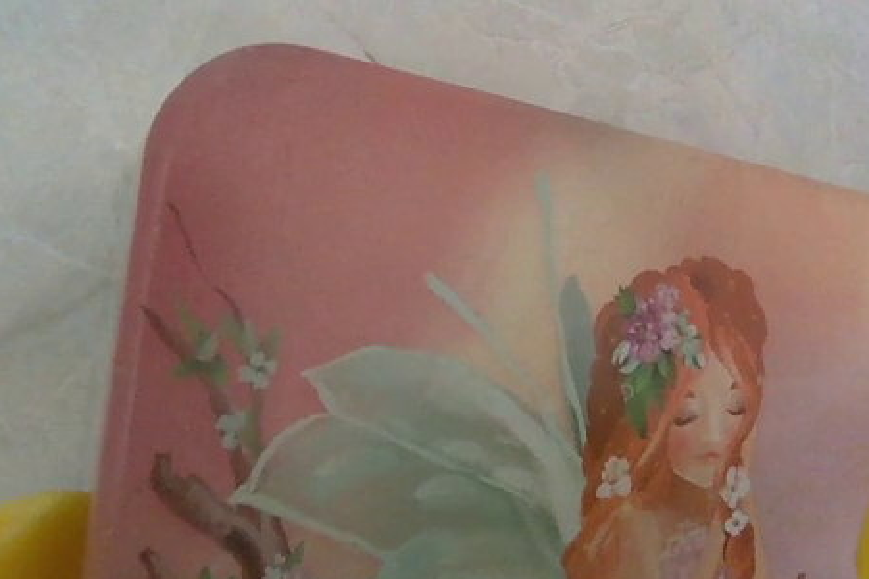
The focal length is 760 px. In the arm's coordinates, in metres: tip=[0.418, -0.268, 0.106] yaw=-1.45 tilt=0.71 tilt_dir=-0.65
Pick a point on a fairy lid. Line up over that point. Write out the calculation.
Fairy lid: at (450, 362)
Where the gripper would land: (483, 534)
Offset right in the image ≈ -0.004 m
Offset up in the image ≈ 0.022 m
Image right, in the arm's axes = (cos(yaw), sin(yaw)) = (cos(-1.45), sin(-1.45)) = (0.121, -0.993)
Image up, in the arm's axes = (-sin(yaw), cos(yaw)) = (0.993, 0.121)
Move = offset right × image right + offset up × image up = -0.004 × (0.121, -0.993) + 0.022 × (0.993, 0.121) = (0.021, 0.007) m
Target = tip + move = (0.418, -0.268) + (0.021, 0.007) = (0.439, -0.261) m
Distance to move = √(0.021² + 0.007²) = 0.022 m
Lined up to begin with (within 0.02 m)? 0.022 ≥ 0.02, so no
